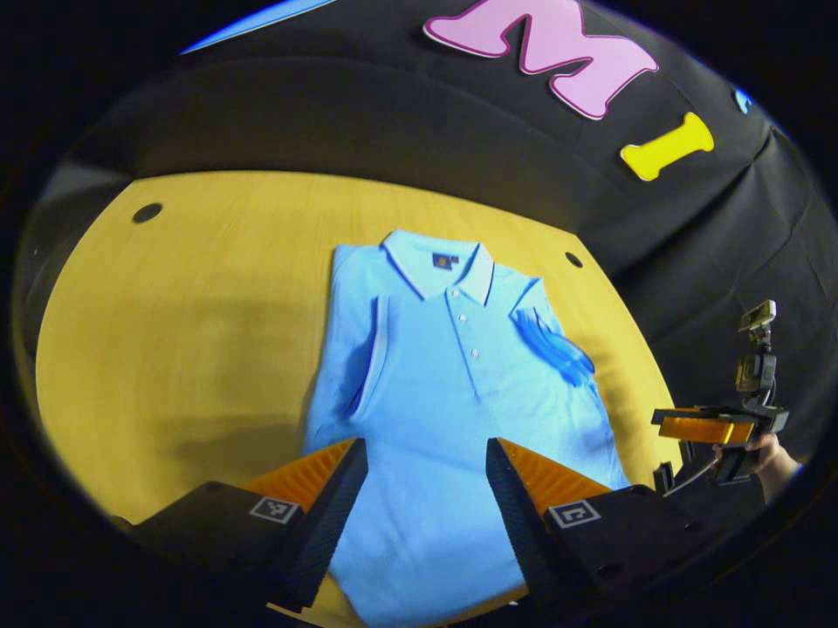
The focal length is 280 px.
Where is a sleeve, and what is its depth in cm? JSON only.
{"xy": [349, 334], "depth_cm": 26.2}
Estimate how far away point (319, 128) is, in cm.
27.2
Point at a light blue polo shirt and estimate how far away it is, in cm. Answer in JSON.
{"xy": [454, 369], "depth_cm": 29.2}
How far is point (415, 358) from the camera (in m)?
0.281
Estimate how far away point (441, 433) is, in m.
0.240
